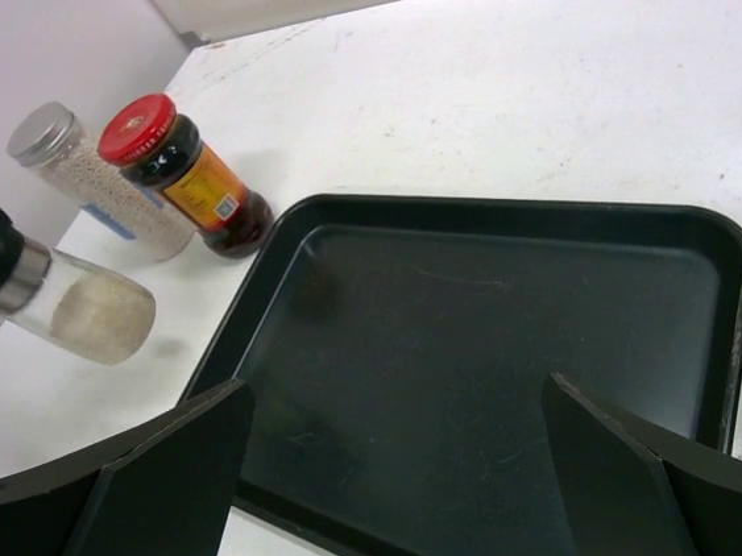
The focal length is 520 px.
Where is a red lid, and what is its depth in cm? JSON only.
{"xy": [140, 125], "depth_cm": 36.7}
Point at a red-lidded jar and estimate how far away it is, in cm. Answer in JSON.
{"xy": [161, 152], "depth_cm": 36.9}
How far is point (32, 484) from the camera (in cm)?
7.5
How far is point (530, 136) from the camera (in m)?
0.399
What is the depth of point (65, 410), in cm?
46.5
